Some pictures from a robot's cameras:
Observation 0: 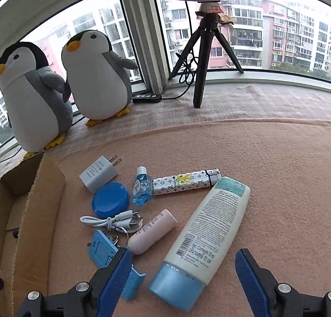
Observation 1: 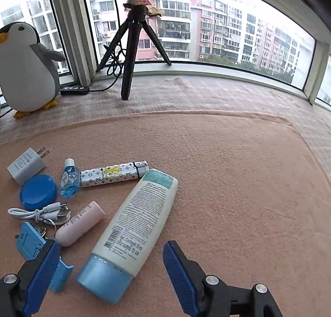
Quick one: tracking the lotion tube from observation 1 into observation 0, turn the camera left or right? right
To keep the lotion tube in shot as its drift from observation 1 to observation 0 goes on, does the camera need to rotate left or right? right
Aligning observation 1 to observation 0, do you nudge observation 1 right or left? right
